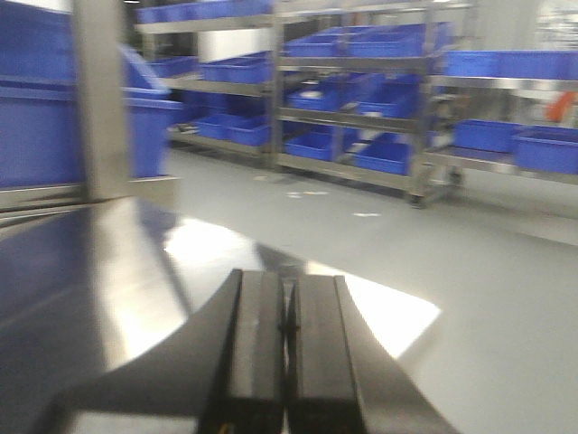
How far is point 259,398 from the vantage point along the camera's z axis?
76 millimetres

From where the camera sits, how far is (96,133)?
0.721m

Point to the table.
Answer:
[90, 272]

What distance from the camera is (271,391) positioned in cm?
7.8

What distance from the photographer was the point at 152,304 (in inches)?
17.99

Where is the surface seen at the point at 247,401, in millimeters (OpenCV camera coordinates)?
(-5, 34, 76)

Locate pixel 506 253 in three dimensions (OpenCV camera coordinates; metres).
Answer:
(1.127, 0.269, 2.254)

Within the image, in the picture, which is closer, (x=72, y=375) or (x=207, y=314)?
(x=207, y=314)

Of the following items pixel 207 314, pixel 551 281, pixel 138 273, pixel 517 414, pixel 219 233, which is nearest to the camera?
pixel 207 314

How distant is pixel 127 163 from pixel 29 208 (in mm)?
166

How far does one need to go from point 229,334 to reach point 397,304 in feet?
1.412

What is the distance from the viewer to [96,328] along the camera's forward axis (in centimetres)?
41.4

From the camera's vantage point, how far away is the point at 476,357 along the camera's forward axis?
1.489 metres

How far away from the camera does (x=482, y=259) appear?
86.11 inches

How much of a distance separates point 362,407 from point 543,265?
95.36 inches

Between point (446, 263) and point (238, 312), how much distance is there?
222.6cm

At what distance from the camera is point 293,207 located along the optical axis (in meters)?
2.879

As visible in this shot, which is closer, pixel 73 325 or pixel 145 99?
pixel 73 325
